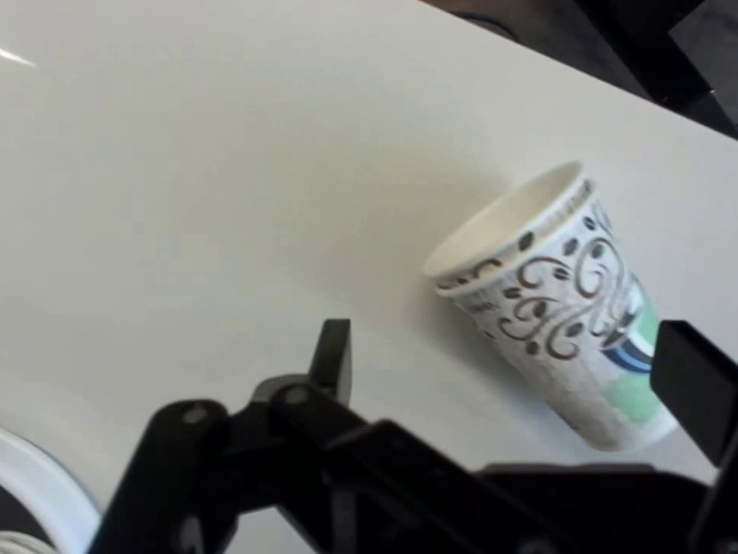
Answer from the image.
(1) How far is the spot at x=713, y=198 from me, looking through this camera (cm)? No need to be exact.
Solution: The depth is 29 centimetres.
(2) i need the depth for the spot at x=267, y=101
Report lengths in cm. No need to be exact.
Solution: About 32 centimetres.
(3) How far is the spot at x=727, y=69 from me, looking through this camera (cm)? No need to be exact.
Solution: It's 98 centimetres away.
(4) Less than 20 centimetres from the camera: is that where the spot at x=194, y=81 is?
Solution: no
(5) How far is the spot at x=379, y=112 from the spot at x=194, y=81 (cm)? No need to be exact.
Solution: 11 centimetres
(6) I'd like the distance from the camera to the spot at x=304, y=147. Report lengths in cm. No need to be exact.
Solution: The camera is 32 centimetres from the spot at x=304, y=147.
